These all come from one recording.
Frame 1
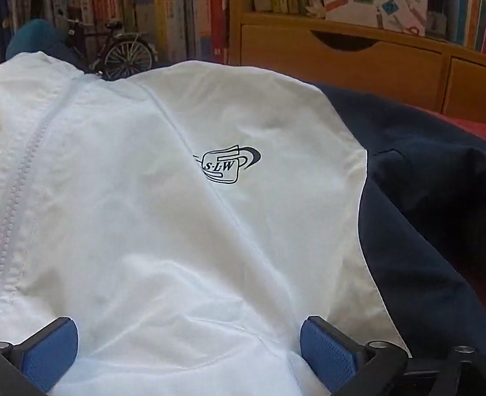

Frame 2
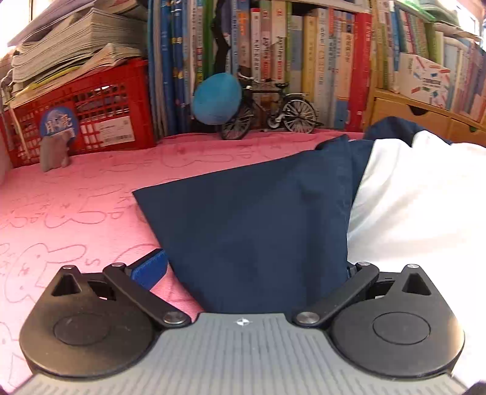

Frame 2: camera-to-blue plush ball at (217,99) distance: 28.3 cm
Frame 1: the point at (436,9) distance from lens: 38.6 cm
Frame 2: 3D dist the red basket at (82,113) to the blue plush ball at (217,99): 22.2 cm
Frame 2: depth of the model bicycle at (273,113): 34.3 cm
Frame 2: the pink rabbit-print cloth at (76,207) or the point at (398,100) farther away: the point at (398,100)
